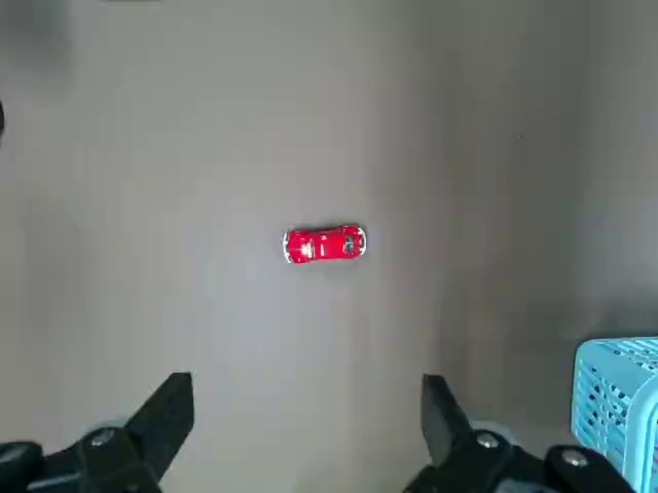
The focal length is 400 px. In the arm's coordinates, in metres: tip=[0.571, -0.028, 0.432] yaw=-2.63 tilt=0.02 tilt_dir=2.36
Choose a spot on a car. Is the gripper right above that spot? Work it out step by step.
Car: pixel (324, 245)
Spot straight below the gripper: (328, 247)
Error right in the image ≈ -0.005 m
Error up in the image ≈ 0.002 m
Image right, in the arm's axes = (cos(yaw), sin(yaw)) = (cos(-2.63), sin(-2.63)) = (-0.872, -0.490)
Image up, in the arm's axes = (-sin(yaw), cos(yaw)) = (0.490, -0.872)
Move = error right × image right + error up × image up = -0.005 × (-0.872, -0.490) + 0.002 × (0.490, -0.872) = (0.005, 0.001) m
Target = tip + move = (0.571, -0.028) + (0.005, 0.001) = (0.576, -0.027) m
Distance to move = √(0.005² + 0.001²) = 0.005 m
Lined up (within 0.02 m)? 0.005 < 0.02, so yes
